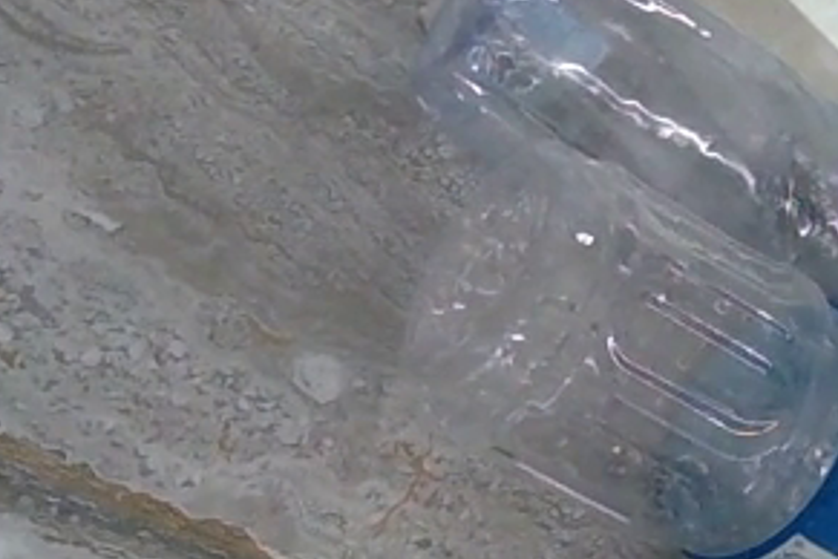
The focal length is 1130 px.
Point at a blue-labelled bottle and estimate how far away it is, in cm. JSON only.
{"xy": [658, 367], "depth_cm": 20.1}
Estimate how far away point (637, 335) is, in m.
0.20
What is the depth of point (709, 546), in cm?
22.4
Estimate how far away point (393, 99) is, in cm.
26.5
